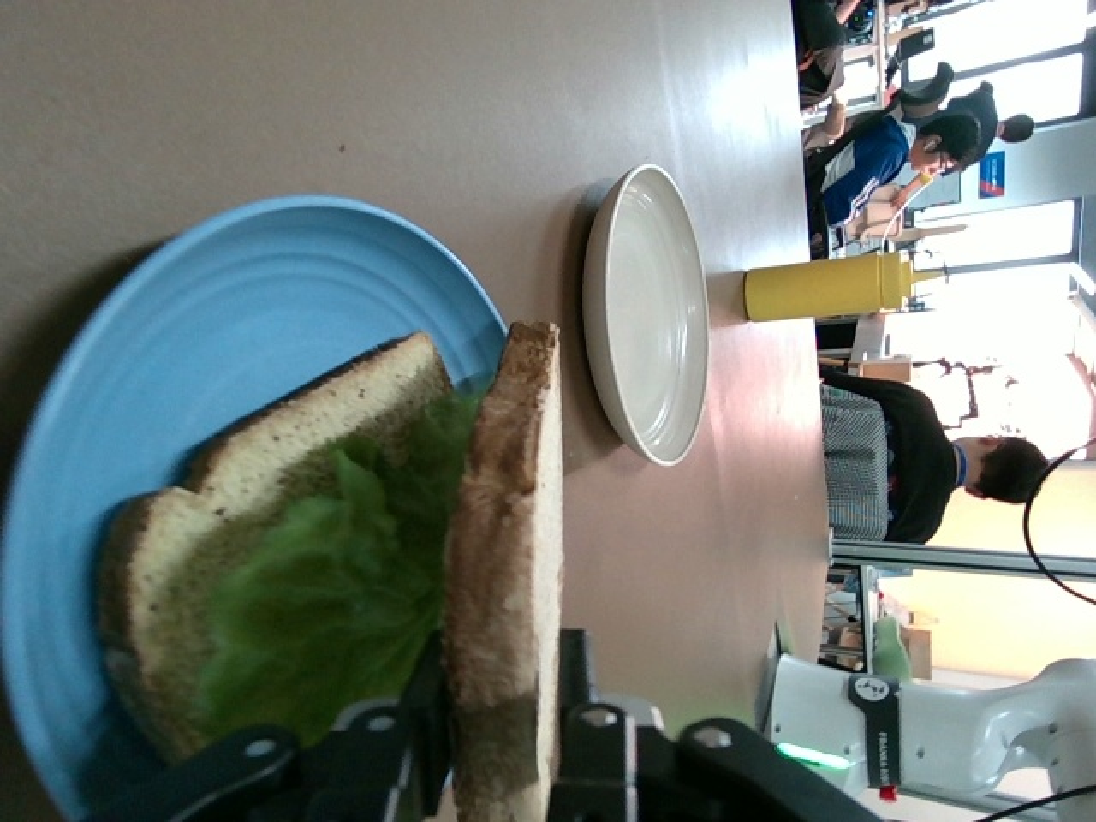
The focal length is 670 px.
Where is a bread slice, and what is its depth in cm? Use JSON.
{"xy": [177, 538], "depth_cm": 16.2}
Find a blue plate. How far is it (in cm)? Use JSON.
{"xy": [283, 286], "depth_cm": 20.2}
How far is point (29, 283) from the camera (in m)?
0.149
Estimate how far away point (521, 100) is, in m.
0.340
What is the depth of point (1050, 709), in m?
0.738
